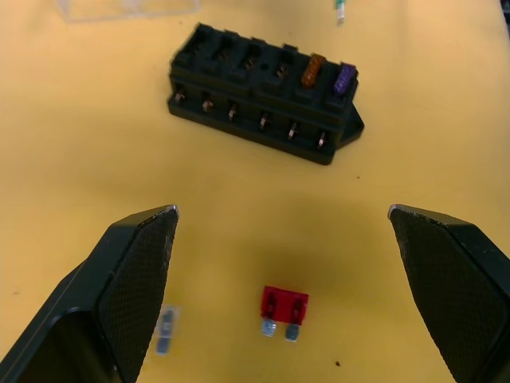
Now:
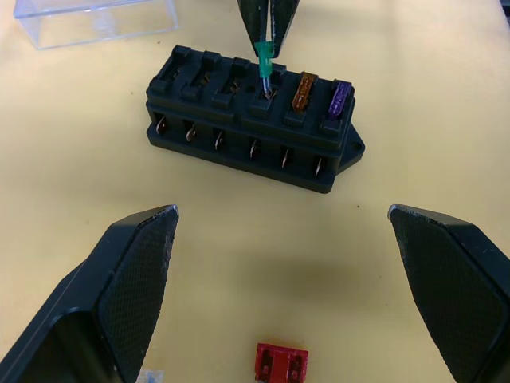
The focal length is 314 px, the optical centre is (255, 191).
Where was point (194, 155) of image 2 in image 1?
[209, 126]
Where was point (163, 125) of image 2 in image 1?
[183, 96]
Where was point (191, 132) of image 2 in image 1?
[208, 103]
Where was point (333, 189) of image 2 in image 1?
[333, 162]
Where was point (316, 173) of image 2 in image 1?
[319, 146]
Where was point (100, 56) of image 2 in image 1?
[125, 31]
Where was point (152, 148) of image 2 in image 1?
[172, 117]
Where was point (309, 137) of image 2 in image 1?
[315, 111]
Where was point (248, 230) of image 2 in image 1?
[255, 193]
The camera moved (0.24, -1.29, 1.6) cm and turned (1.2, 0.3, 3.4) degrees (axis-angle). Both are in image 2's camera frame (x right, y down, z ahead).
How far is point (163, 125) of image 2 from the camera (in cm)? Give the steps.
Match in image 1: (183, 96)
Lens distortion: small
Corrected for the turn = (183, 96) rotated by (-1.2, -0.3, -3.4) degrees = (176, 107)
Shift in y = 107 - 125 = -18 px
Pixels from centre = 107 - 191 = -84 px
Depth = (focal length × move down - pixels from centre × move ahead) / shift = (314 × (-1.29) - (-84) × 1.6) / (-18) = (-405.06 - (-134.4)) / (-18) = -270.66 / (-18) = 15.0 cm
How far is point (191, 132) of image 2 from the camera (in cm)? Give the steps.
Match in image 1: (208, 103)
Lens distortion: small
Corrected for the turn = (208, 103) rotated by (-1.2, -0.3, -3.4) degrees = (202, 113)
Shift in y = 113 - 132 = -19 px
Pixels from centre = 113 - 191 = -78 px
Depth = (focal length × move down - pixels from centre × move ahead) / shift = (314 × (-1.29) - (-78) × 1.6) / (-19) = (-405.06 - (-124.8)) / (-19) = -280.26 / (-19) = 14.8 cm
